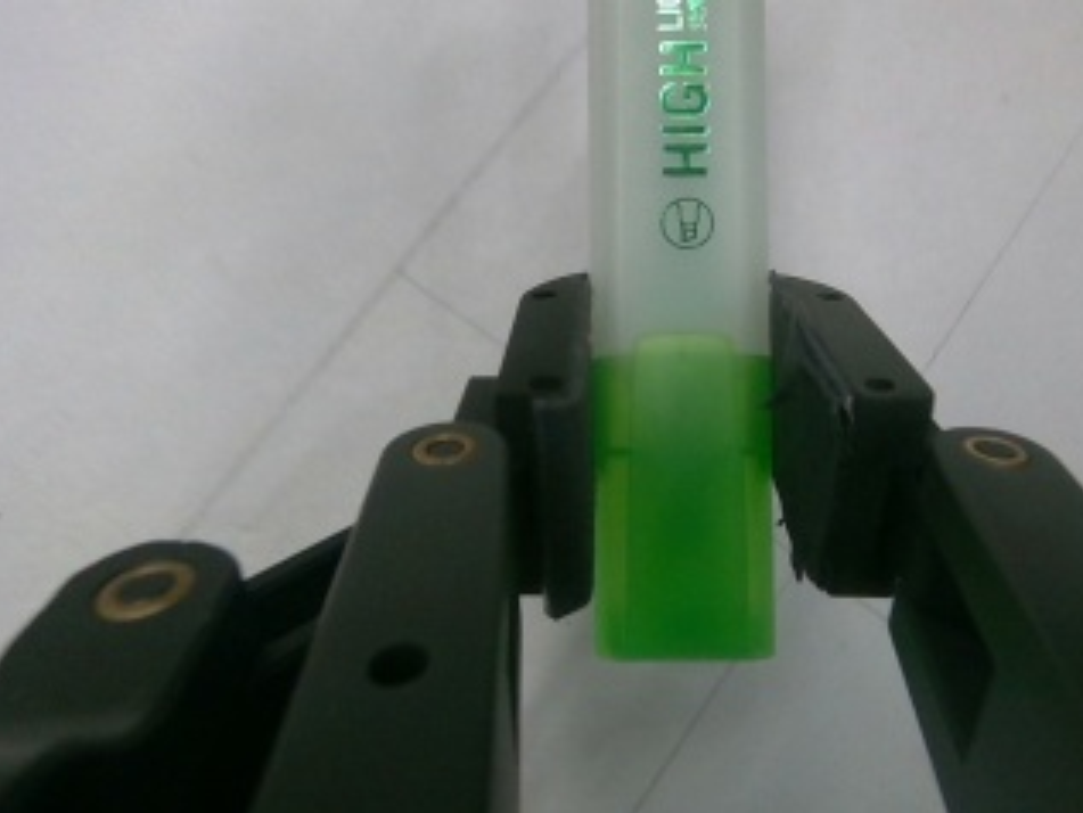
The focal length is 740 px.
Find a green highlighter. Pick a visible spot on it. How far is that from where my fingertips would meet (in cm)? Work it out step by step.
Where the fingertips would meet: pixel (661, 378), depth ≈ 10.8 cm
Green highlighter: pixel (674, 49), depth ≈ 9.2 cm
Ahead = object depth - fingertip depth = 9.2 - 10.8 = -1.6 cm
Right of the fingertips ≈ 0.1 cm
Down from the fingertips ≈ -4.1 cm
Total distance = sqrt(ahead^2 + right^2 + down^2) = sqrt((-1.6)^2 + 0.1^2 + (-4.1)^2) = 4.4 cm
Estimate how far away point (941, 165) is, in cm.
14.5
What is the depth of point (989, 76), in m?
0.15
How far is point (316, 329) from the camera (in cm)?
14.2
